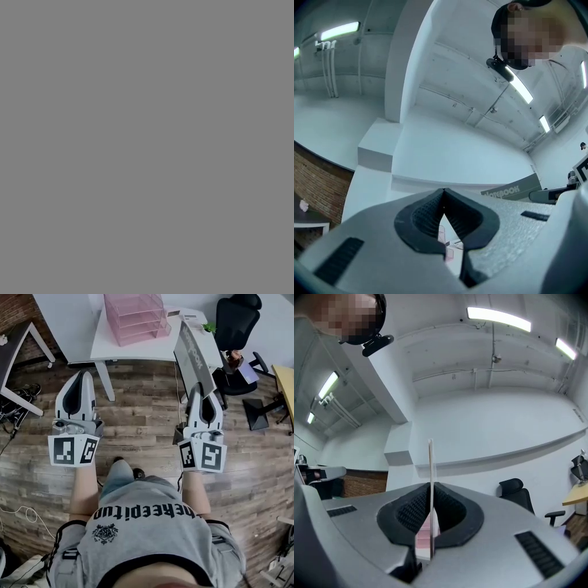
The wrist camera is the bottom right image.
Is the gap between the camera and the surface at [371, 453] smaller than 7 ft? yes
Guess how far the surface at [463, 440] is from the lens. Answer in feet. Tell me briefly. Approximately 3.9 ft.
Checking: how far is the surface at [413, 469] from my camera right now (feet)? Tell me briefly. 3.5 ft or so.
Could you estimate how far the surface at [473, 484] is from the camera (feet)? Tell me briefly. 3.3 ft or so.
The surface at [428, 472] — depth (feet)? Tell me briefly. That's 3.9 ft.
